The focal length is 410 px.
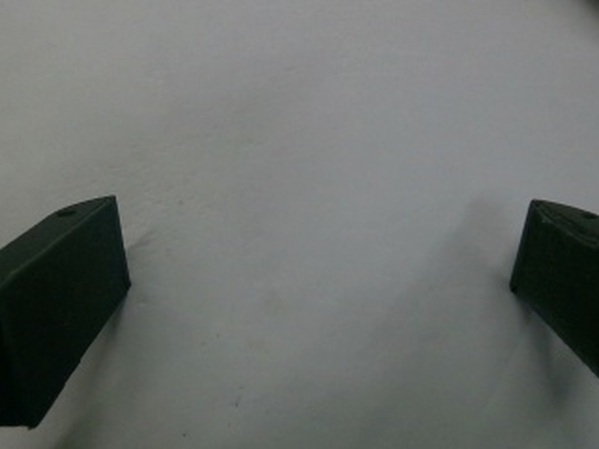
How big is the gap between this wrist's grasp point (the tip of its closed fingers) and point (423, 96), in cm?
5.2

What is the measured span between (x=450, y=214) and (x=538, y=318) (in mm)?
32

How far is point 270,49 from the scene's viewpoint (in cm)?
13.0

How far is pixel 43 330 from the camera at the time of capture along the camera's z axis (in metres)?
0.062

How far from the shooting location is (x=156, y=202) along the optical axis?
0.106 metres

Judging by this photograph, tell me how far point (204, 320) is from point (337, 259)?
0.115 ft

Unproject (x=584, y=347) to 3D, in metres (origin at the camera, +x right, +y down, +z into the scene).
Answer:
(0.050, 0.021, 0.071)

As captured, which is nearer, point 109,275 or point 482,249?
point 109,275

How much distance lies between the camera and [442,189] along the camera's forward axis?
111mm

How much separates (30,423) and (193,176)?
2.62 inches

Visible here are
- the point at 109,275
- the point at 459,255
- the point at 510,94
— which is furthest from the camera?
the point at 510,94

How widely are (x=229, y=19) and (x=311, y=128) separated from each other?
52 millimetres

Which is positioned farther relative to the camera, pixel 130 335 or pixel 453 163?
pixel 453 163

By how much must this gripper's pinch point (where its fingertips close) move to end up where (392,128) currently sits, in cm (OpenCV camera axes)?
(1.9, -3.0, 0.7)

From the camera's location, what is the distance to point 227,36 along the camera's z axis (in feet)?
0.431

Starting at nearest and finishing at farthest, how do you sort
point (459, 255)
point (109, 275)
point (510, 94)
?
point (109, 275) < point (459, 255) < point (510, 94)

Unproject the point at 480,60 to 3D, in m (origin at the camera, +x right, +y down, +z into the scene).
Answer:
(0.059, -0.053, 0.132)

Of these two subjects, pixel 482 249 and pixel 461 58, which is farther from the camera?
pixel 461 58

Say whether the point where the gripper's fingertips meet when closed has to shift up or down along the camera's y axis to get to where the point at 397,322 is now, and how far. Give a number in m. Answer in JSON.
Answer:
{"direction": "down", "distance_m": 0.021}

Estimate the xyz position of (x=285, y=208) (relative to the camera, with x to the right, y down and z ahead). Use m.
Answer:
(-0.004, -0.004, 0.106)

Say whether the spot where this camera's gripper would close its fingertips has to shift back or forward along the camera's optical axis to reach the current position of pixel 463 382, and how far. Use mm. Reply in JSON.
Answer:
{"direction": "back", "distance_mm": 22}

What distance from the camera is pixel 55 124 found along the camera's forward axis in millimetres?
115

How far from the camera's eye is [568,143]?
0.120 meters

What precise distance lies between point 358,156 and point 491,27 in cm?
7.3

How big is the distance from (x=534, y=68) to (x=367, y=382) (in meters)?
0.113

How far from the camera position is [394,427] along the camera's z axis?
0.280 ft

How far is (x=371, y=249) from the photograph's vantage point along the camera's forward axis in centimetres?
10.2
